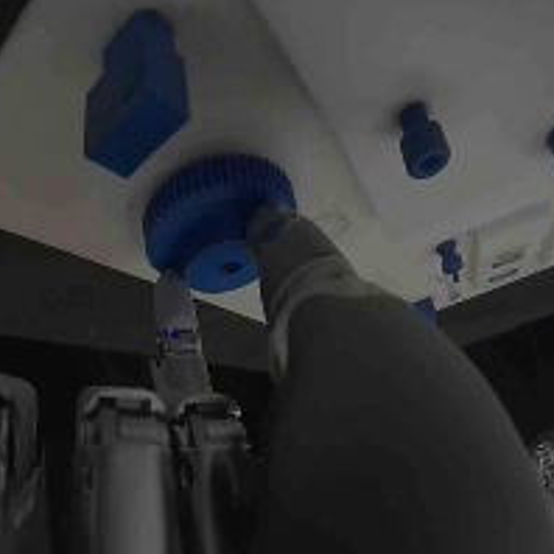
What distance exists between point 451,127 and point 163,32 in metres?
0.09

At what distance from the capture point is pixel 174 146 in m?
0.12

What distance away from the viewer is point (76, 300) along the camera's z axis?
19.5 centimetres

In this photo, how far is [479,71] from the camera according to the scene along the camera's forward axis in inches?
3.63

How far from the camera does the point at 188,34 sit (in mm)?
85

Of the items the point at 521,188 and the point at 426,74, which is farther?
the point at 521,188

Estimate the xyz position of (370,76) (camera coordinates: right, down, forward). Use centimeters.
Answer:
(2.4, -4.1, 9.0)

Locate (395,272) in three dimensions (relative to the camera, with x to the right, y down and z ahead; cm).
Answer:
(8.2, -0.4, 25.4)

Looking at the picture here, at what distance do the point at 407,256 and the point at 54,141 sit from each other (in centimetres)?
20.2

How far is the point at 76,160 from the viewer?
0.11m

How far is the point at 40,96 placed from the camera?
85mm

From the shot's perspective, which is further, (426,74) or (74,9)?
(426,74)

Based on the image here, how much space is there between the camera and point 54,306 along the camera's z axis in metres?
0.19

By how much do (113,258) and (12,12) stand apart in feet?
0.33

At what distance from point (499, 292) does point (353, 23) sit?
380mm

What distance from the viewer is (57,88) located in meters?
0.09

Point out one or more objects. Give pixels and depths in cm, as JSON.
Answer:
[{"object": "small blue block", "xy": [135, 93], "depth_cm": 6.7}, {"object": "wheel", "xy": [222, 214], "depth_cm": 13.4}]

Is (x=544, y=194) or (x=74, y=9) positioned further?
(x=544, y=194)
